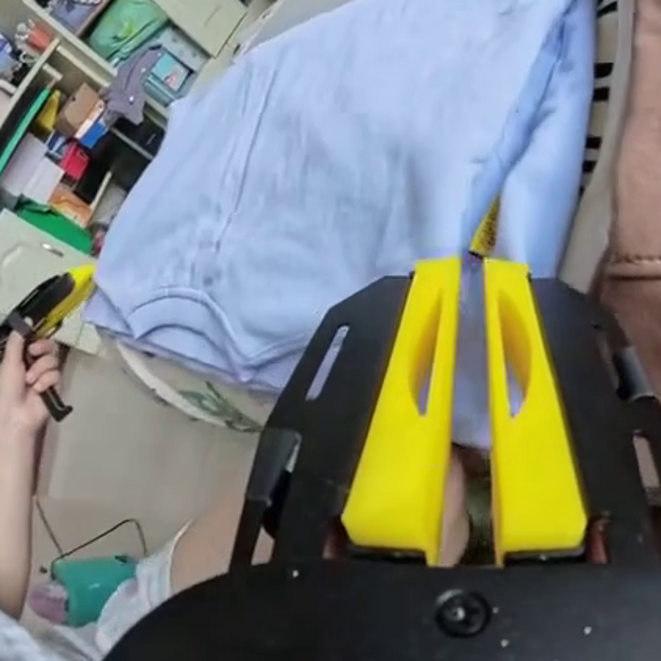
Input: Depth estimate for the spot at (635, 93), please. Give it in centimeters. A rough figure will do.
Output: 19 centimeters
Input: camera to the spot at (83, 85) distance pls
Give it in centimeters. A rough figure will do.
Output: 276 centimeters
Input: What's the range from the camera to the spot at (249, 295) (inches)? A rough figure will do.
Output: 17 inches
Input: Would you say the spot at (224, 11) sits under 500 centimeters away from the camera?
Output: yes
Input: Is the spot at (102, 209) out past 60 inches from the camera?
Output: yes
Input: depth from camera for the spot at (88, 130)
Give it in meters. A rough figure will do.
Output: 2.85 meters
